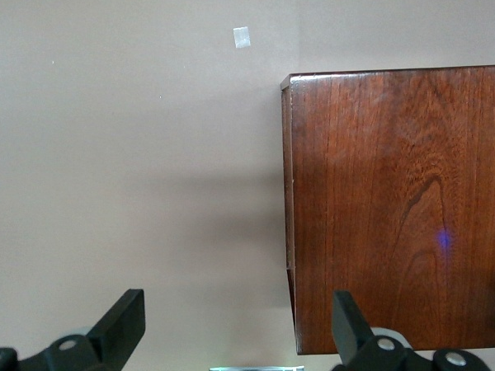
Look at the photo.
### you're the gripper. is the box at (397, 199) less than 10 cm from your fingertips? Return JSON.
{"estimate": false}

